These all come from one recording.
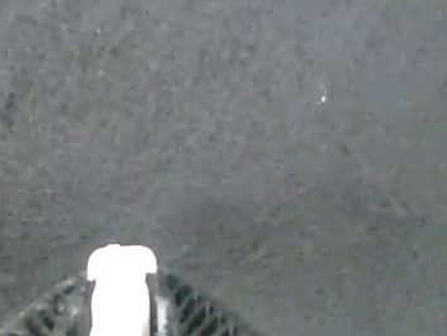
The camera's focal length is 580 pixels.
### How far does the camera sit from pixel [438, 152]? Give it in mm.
165 mm

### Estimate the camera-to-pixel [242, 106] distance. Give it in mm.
155 mm

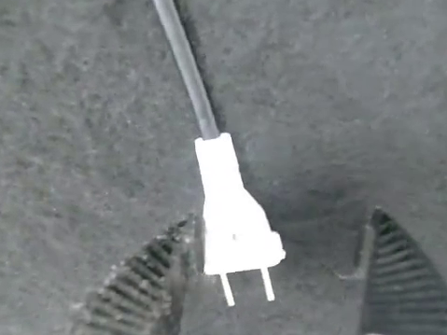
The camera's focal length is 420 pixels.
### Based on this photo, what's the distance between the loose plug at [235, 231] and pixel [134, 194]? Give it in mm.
32 mm

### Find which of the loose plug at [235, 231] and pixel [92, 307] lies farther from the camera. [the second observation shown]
the loose plug at [235, 231]

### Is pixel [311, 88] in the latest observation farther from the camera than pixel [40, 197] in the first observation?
no

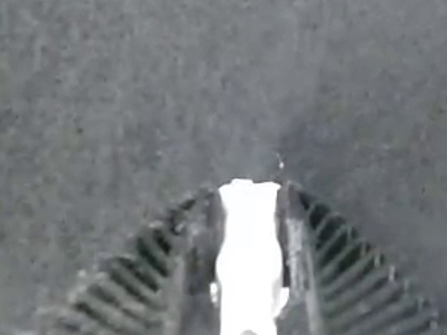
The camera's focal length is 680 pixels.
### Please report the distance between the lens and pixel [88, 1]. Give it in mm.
133 mm

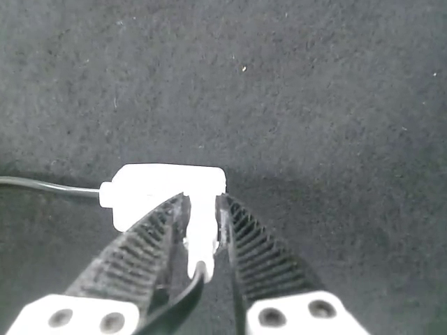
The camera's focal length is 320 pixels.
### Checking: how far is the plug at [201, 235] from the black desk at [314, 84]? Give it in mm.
81 mm

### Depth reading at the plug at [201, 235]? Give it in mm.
117 mm

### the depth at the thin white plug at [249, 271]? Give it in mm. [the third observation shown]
117 mm

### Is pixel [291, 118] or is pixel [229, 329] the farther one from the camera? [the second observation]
pixel [229, 329]

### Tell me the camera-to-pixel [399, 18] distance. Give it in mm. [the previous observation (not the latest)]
128 mm

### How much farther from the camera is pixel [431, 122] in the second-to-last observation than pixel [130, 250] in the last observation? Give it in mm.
40 mm

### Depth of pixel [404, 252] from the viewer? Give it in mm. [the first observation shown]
170 mm

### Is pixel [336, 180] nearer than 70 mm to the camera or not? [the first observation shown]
no

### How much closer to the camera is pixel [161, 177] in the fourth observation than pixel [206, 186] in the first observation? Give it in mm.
21 mm

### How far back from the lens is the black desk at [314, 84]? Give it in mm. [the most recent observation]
139 mm

